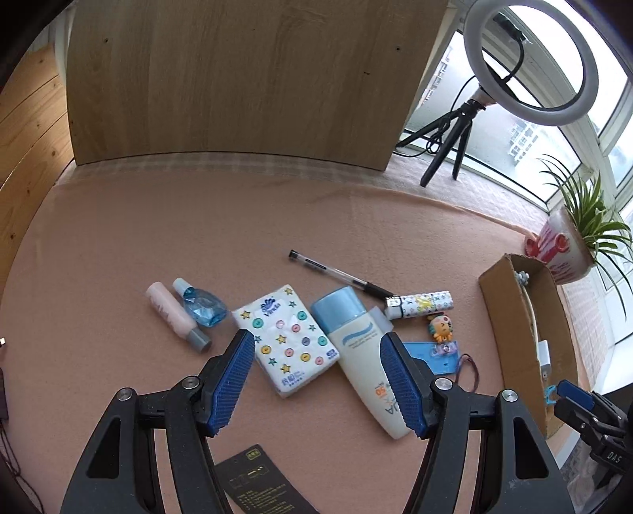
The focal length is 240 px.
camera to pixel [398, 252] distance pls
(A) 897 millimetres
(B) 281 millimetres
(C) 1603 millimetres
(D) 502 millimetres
(B) 281 millimetres
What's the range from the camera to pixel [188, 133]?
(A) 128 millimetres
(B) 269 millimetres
(B) 269 millimetres
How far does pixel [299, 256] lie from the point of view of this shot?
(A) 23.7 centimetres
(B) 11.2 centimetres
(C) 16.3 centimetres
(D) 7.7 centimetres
(A) 23.7 centimetres
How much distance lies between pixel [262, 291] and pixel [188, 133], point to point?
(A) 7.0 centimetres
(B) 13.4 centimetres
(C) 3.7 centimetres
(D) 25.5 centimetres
(D) 25.5 centimetres
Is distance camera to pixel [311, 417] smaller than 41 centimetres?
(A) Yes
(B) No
(A) Yes
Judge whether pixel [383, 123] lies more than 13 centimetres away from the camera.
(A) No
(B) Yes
(B) Yes
